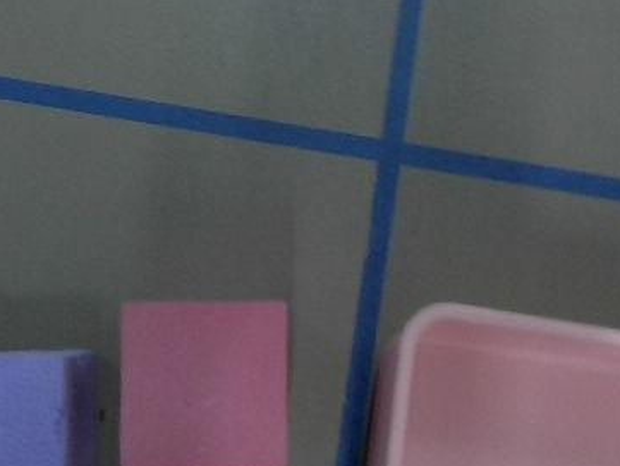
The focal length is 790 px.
From where the picture was taken, the spot at column 54, row 282 is about 0.343 metres away.
From the spot at column 363, row 219 to the spot at column 54, row 282 it is 0.139 metres.
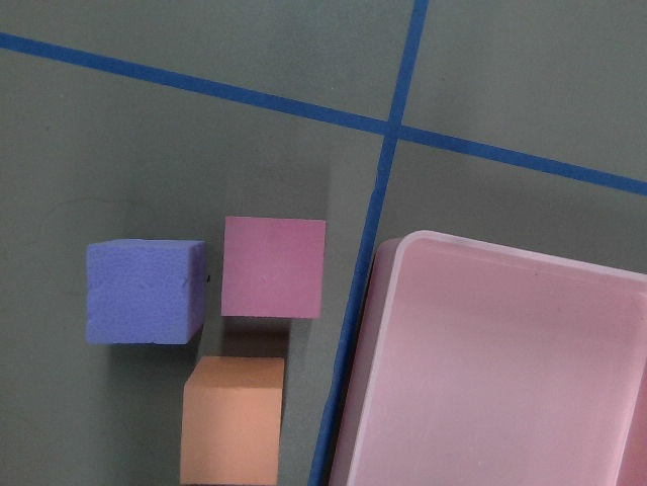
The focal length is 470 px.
From where the picture was taken, the spot at column 490, row 280 is about 0.351 metres away.
From the spot at column 490, row 280 to the spot at column 1, row 301 it is 0.356 metres.
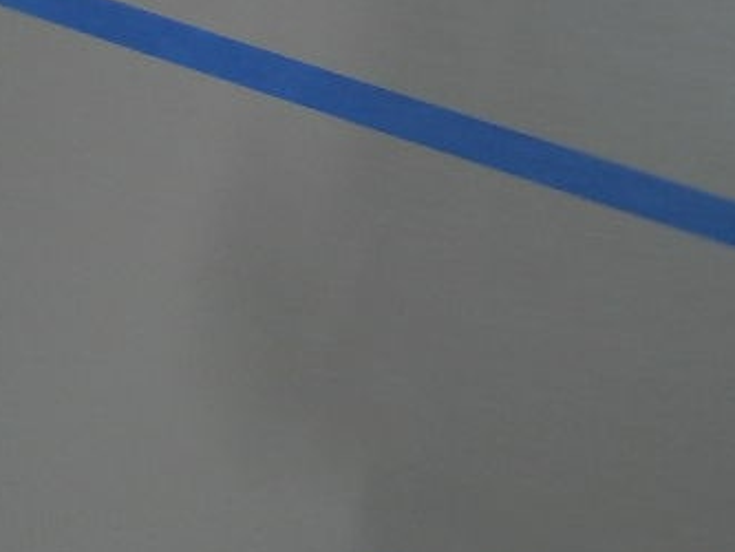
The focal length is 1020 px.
From where the picture was taken, the spot at column 661, row 195 is about 0.227 metres away.
From the spot at column 204, row 173 to the spot at column 431, row 27 it is 0.065 metres.
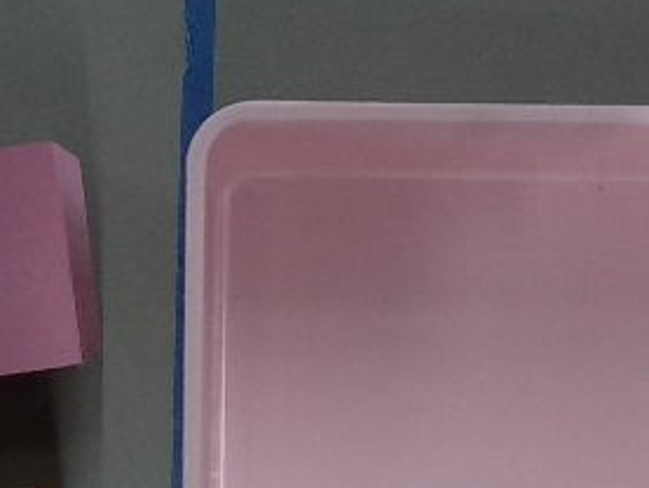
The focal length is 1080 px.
From where the picture was taken, the spot at column 413, row 41 is about 0.355 metres away.
From the spot at column 469, row 247 to the spot at column 301, row 167 it is 0.060 metres.
